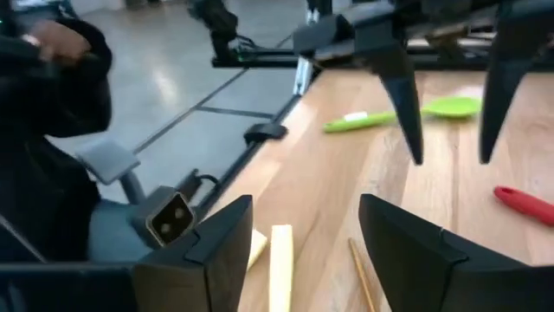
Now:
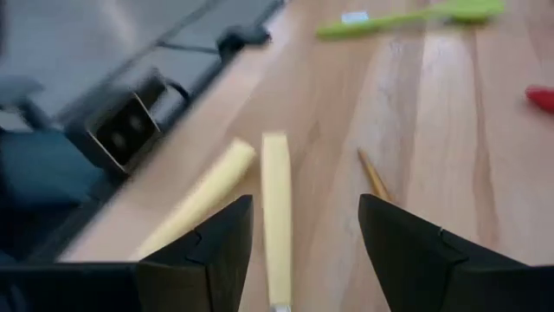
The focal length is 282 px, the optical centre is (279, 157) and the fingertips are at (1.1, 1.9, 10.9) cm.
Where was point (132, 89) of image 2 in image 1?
[176, 190]
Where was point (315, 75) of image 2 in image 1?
[320, 167]
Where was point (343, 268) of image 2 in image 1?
out of view
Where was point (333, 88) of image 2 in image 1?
[334, 180]
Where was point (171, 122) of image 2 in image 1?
[203, 206]
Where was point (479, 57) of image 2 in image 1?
[459, 152]
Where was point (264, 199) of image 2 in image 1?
[270, 281]
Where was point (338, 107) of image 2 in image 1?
[336, 198]
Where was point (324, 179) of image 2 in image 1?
[319, 265]
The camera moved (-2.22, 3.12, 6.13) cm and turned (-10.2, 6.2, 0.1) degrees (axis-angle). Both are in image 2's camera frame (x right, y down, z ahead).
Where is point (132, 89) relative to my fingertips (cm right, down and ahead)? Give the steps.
In image 1: (176, 190)
Lens distortion: small
Without the rotation = (176, 190) rotated by (10.2, -6.2, -0.1) degrees = (140, 140)
Shift in y = 140 - 89 = 51 px
Pixels from centre = 140 - 157 = -17 px
Depth = (focal length * move down - pixels from centre * move ahead) / shift = (282 * 3.12 - (-17) * 6.13) / 51 = (879.84 - (-104.21)) / 51 = 984.05 / 51 = 19.3 cm
Right of the camera = (x - centre x) * depth / focal length = (132 - 279) * 19.3 / 282 = -10.1 cm
Down from the camera = (y - centre y) * depth / focal length = (89 - 157) * 19.3 / 282 = -4.7 cm
Offset = (right, down, depth) - fingertips = (-10.1, -4.7, 19.3) - (1.1, 1.9, 10.9) = (-11.2, -6.6, 8.4) cm
Would the fingertips close on that exact spot? no
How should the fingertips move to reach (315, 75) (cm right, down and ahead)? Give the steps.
In image 1: (320, 167)
Lens distortion: small
Without the rotation = (320, 167) rotated by (10.2, -6.2, -0.1) degrees = (289, 117)
Shift in y = 117 - 75 = 42 px
Pixels from centre = 117 - 157 = -40 px
Depth = (focal length * move down - pixels from centre * move ahead) / shift = (282 * 3.12 - (-40) * 6.13) / 42 = (879.84 - (-245.2)) / 42 = 1125.04 / 42 = 26.8 cm
Right of the camera = (x - centre x) * depth / focal length = (315 - 279) * 26.8 / 282 = 3.4 cm
Down from the camera = (y - centre y) * depth / focal length = (75 - 157) * 26.8 / 282 = -7.8 cm
Offset = (right, down, depth) - fingertips = (3.4, -7.8, 26.8) - (1.1, 1.9, 10.9) = (2.3, -9.7, 15.9) cm
Would the fingertips close on that exact spot? no
